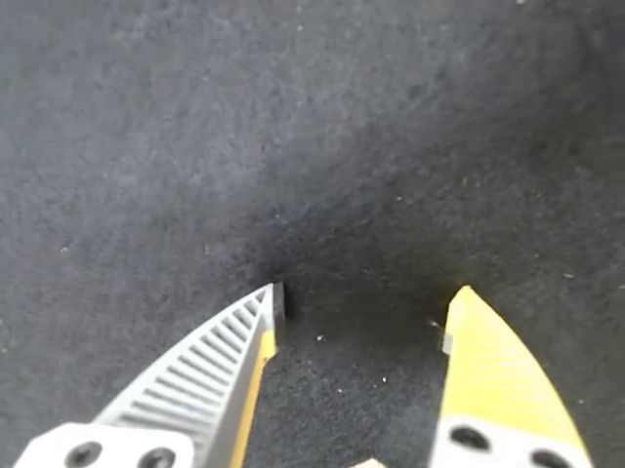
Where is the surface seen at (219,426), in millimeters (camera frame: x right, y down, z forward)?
(-17, 35, 82)

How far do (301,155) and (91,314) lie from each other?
92 mm

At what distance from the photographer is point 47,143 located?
0.457 feet

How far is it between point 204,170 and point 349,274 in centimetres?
5.6

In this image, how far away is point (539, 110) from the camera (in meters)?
0.12

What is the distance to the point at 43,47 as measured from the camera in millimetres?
133

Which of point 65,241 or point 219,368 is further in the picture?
point 65,241

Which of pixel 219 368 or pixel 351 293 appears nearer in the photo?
pixel 219 368

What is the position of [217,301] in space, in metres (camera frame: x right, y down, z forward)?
(-0.032, 0.022, 0.148)

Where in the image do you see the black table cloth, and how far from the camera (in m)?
(293, 116), 0.131 m

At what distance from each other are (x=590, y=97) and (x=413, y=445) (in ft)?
0.40

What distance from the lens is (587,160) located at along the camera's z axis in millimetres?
125

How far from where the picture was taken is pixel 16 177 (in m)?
0.14

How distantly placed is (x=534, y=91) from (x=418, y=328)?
0.255ft

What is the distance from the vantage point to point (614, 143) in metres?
0.12

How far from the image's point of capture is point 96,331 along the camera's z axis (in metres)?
0.15

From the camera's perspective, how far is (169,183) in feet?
0.46
